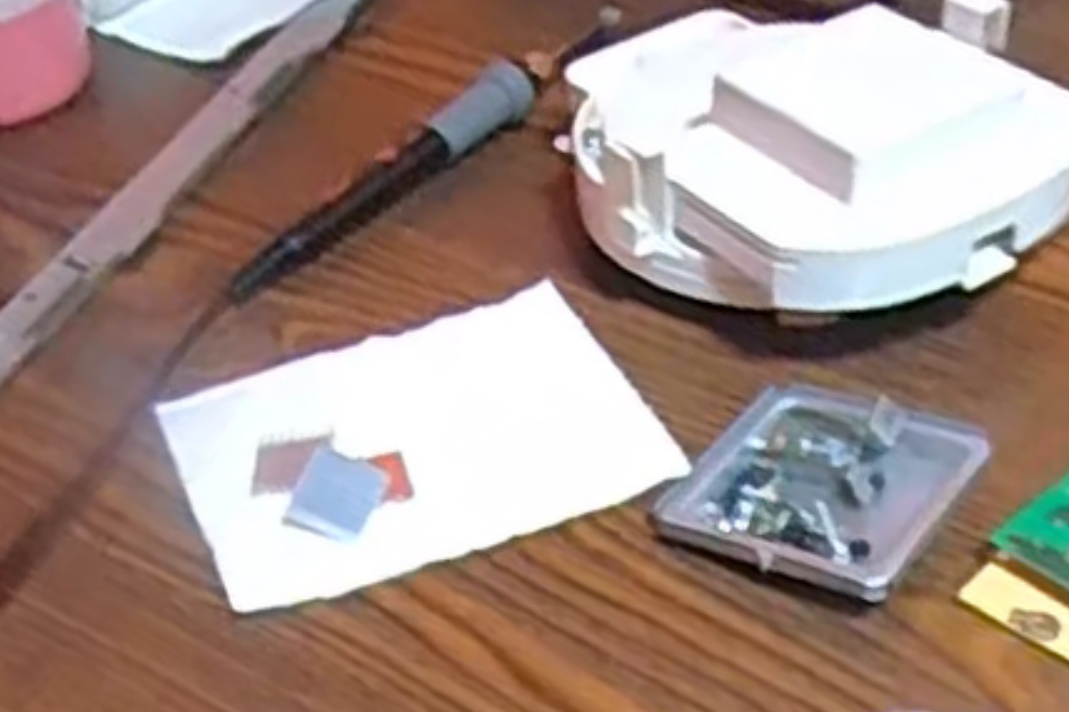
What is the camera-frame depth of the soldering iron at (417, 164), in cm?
56.3
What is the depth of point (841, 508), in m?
0.429
